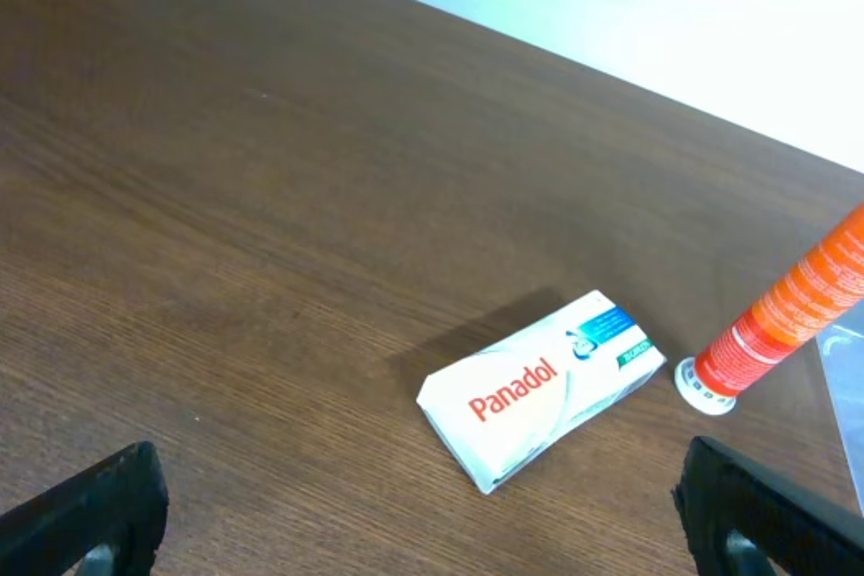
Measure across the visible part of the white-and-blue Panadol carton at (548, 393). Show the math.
Actual size ≈ 4.9 cm
Edges: (509, 337), (573, 427)
Size in pixels = √((573 - 509)² + (427 - 337)²) = 110 px
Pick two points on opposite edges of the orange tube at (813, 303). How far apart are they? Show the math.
Actual size ≈ 2.7 cm
Edges: (789, 272), (829, 322)
Size in pixels = √((829 - 789)² + (322 - 272)²) = 64 px
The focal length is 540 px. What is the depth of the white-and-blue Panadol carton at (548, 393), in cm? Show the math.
Depth = focal length × actual size / size in pixels = 540 × 4.9 / 110 = 24.1 cm
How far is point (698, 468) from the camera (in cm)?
9.0
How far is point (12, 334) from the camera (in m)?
0.23
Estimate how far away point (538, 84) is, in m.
0.51
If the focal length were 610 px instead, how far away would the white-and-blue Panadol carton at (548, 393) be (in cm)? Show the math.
Depth = focal length × actual size / size in pixels = 610 × 4.9 / 110 = 27.2 cm
